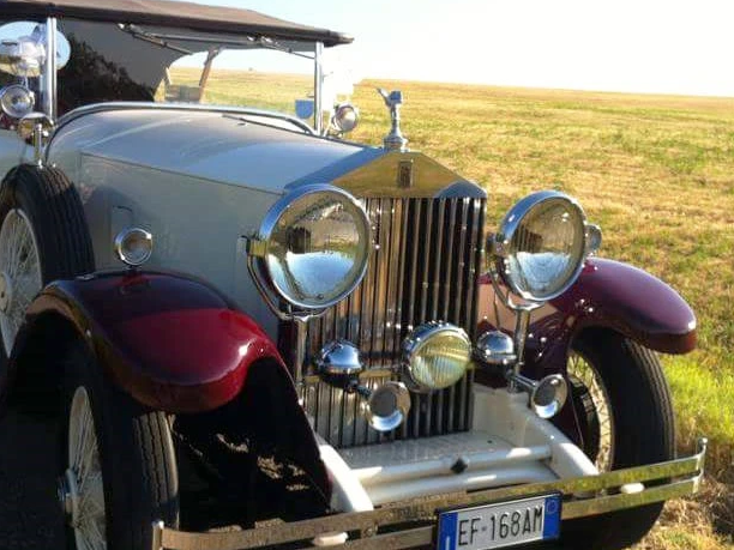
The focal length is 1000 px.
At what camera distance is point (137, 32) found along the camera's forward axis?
4.64m

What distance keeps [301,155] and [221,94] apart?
5.29ft

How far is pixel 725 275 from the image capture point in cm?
950

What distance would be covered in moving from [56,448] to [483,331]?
155cm

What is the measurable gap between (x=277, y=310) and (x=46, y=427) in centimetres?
234

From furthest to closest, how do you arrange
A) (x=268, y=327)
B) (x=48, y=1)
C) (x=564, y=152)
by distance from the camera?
(x=564, y=152)
(x=48, y=1)
(x=268, y=327)

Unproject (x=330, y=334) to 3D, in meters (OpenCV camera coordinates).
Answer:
(-0.12, 0.19, 3.16)

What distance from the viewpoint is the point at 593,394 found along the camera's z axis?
386 centimetres

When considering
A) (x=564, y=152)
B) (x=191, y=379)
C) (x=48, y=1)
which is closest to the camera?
(x=191, y=379)

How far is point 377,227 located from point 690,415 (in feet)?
8.21

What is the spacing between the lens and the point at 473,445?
11.1ft

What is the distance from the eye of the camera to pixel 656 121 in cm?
4017

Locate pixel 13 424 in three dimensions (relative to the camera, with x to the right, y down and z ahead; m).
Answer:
(-1.69, 0.72, 4.76)

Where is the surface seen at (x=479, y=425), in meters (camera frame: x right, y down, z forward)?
(0.40, 0.54, 3.54)

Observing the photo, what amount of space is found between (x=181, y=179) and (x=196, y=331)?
1.01 metres

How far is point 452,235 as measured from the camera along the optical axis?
3311 mm

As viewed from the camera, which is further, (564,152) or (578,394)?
(564,152)

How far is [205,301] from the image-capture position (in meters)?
2.90

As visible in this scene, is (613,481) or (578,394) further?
(578,394)

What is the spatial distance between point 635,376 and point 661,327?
20cm

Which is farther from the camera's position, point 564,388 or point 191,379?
point 564,388

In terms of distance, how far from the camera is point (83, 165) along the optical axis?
412cm

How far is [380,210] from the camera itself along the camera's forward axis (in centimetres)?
315
